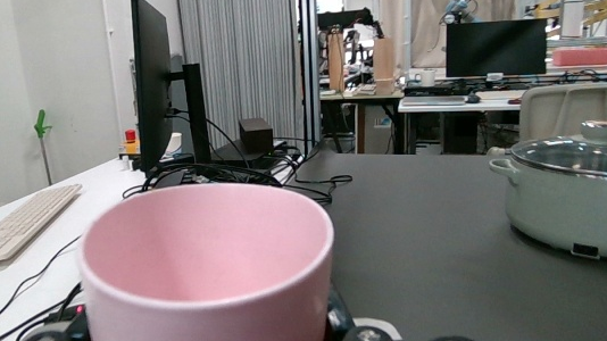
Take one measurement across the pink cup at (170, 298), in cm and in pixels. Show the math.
Physical span ~ 5.8 cm
Endpoints: (86, 298), (326, 298)
Span in pixels = 326 - 86 = 240 px
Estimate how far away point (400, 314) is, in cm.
57.0
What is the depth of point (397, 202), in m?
0.959
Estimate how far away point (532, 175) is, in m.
0.700
